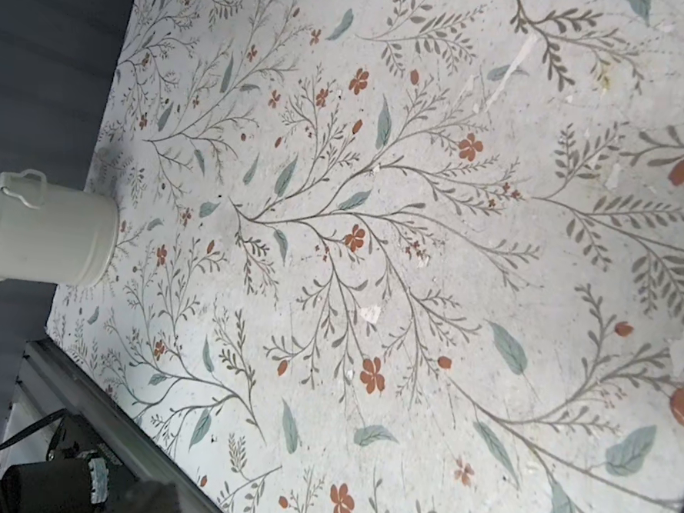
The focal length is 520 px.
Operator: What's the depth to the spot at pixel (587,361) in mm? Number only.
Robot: 196
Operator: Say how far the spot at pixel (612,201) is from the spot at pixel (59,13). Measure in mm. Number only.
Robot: 719
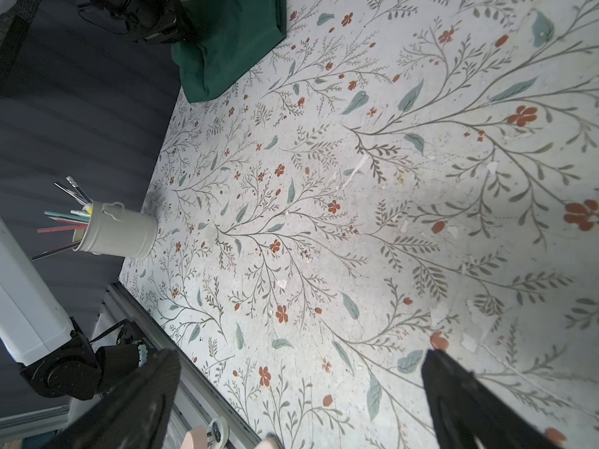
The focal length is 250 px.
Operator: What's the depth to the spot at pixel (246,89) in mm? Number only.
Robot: 439
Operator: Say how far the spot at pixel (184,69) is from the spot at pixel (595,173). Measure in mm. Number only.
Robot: 586
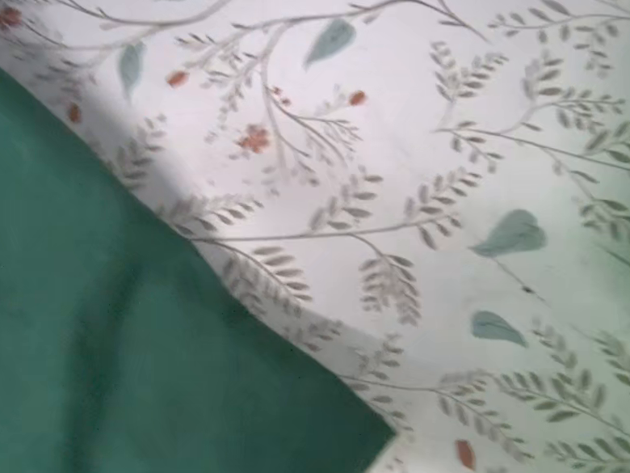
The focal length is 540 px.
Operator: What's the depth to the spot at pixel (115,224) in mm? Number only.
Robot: 202
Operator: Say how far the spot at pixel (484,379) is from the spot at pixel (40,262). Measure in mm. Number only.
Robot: 175
